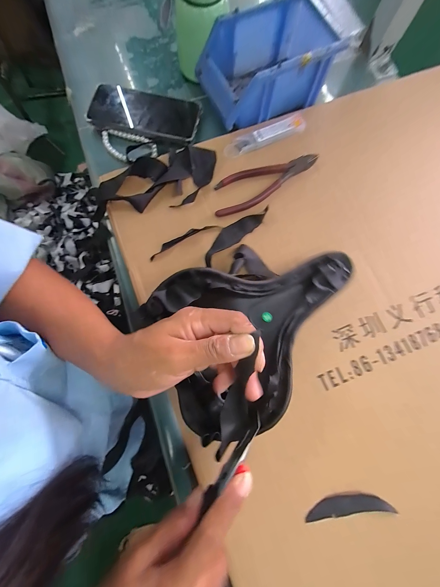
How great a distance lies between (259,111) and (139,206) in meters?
0.227

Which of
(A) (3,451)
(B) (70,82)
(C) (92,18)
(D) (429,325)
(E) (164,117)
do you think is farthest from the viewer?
(C) (92,18)

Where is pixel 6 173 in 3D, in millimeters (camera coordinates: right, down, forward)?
(-944, -529, 974)

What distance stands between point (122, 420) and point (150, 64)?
620 mm

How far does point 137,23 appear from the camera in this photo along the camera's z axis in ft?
1.388

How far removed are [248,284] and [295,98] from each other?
317mm

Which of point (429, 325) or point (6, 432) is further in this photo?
point (429, 325)

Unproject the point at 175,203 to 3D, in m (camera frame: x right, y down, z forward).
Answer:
(-0.062, -0.126, 0.308)

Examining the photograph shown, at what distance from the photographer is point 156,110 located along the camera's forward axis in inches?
13.22

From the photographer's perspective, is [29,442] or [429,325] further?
[429,325]

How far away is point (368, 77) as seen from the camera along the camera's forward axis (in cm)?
39.6

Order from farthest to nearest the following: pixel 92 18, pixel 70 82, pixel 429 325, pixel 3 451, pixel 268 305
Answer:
pixel 92 18 > pixel 70 82 > pixel 429 325 > pixel 268 305 > pixel 3 451

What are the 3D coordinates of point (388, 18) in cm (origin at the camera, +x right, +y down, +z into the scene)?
(26.0, -42.4, 34.1)

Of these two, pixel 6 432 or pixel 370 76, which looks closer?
pixel 6 432

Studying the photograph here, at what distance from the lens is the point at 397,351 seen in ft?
0.892

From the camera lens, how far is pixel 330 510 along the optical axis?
0.238 m

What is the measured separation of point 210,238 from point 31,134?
1.459 meters

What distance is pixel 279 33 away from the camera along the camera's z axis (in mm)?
351

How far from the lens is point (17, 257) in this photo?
0.649ft

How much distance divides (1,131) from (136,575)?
1.676 meters

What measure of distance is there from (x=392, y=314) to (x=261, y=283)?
182 millimetres

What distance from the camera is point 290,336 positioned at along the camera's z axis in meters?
0.229

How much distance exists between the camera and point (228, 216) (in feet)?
1.001
